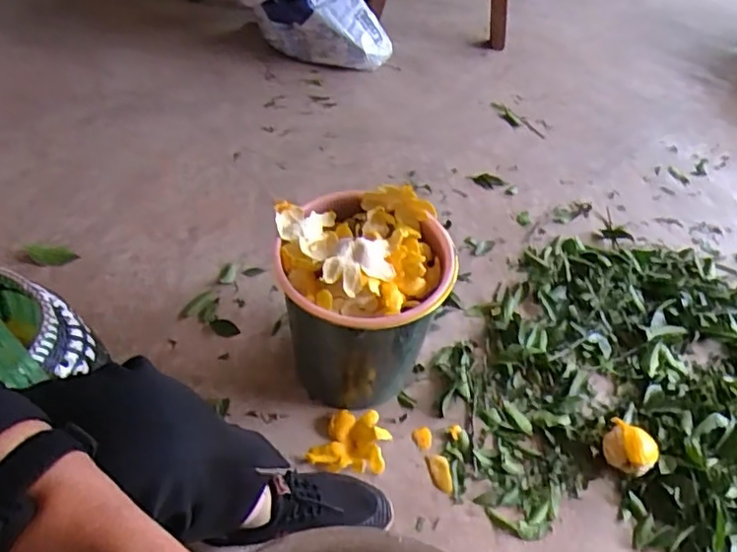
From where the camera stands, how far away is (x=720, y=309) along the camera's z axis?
103.1 centimetres

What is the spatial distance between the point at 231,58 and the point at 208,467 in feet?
3.89

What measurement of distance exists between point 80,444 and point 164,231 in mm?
768

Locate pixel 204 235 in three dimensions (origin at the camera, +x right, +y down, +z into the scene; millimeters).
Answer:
(-288, -72, 1077)

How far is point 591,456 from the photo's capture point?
33.28 inches

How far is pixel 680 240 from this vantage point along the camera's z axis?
1146 mm

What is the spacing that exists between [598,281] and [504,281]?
158mm

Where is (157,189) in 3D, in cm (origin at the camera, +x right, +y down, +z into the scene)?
(-37.9, -15.5, 110.2)

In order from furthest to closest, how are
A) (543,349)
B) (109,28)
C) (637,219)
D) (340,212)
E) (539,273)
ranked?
(109,28), (637,219), (539,273), (543,349), (340,212)

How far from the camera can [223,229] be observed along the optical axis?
1.09m

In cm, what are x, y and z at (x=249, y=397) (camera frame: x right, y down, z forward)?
(-16.7, 17.1, 86.3)

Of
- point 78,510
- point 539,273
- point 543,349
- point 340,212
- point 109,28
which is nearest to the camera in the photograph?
point 78,510

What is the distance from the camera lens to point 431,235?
0.79 meters

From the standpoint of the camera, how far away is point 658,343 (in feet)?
3.19

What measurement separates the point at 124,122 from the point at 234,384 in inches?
21.77

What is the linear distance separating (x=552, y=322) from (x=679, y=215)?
40.9 centimetres

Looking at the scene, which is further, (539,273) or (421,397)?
(539,273)

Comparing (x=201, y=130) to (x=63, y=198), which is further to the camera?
(x=201, y=130)

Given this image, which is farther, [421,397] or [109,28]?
[109,28]

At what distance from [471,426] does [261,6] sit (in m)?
1.02

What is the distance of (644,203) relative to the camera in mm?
1210

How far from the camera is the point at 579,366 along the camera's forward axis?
0.94 metres

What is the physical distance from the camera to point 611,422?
0.87 metres
